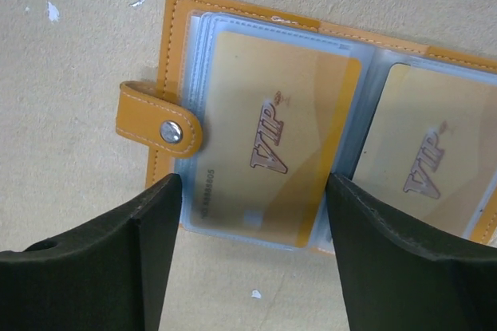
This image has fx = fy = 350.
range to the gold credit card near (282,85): 13.2 centimeters
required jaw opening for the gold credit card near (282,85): 5.4 centimeters
